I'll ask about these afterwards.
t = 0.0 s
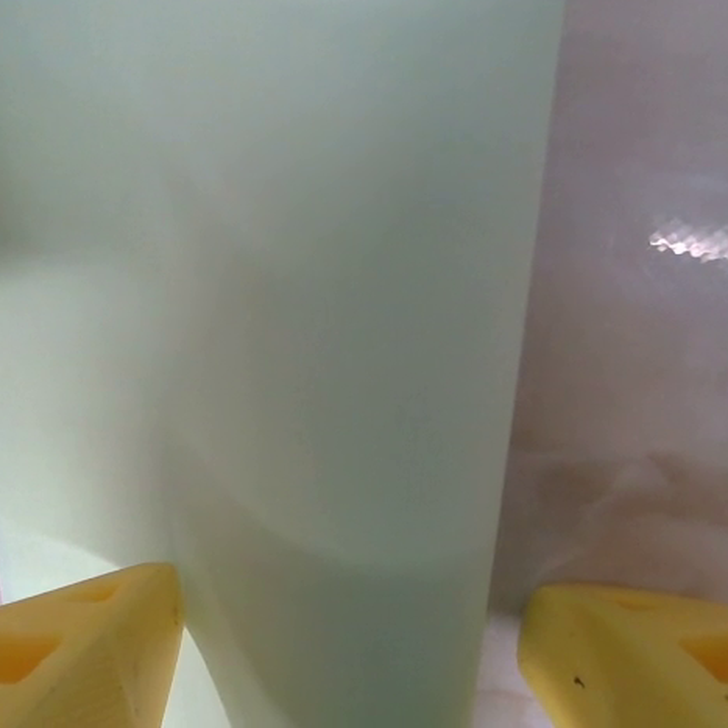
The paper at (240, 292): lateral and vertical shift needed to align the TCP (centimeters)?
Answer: left 1.5, up 4.8
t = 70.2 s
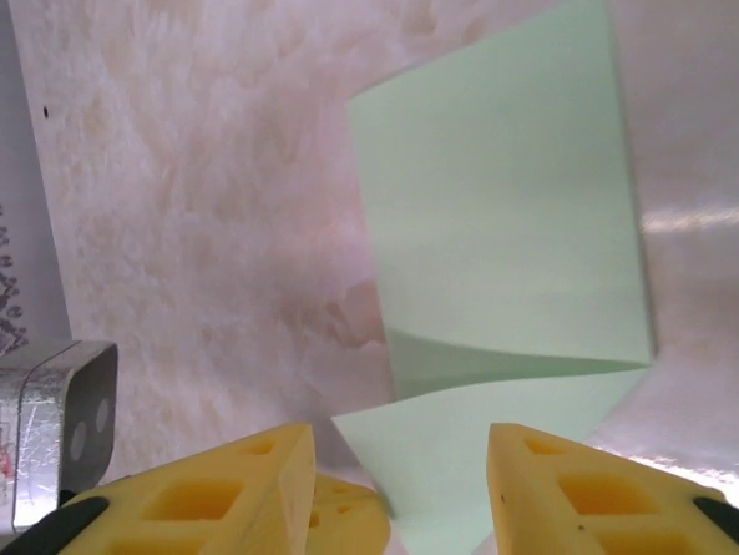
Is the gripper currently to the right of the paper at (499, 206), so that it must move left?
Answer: No
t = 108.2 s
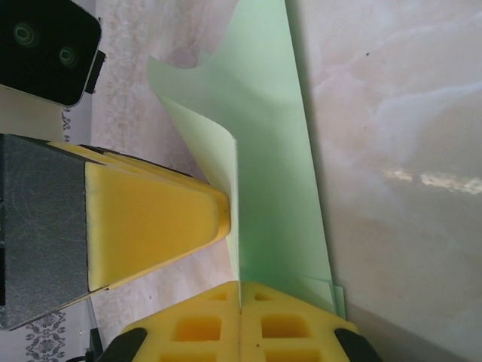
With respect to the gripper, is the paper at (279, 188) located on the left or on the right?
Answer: right
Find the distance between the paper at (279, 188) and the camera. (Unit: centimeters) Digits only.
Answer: 9.3
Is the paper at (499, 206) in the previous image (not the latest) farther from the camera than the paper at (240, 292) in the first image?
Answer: Yes
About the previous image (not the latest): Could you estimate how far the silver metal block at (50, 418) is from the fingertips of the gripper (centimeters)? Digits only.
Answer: 8.3
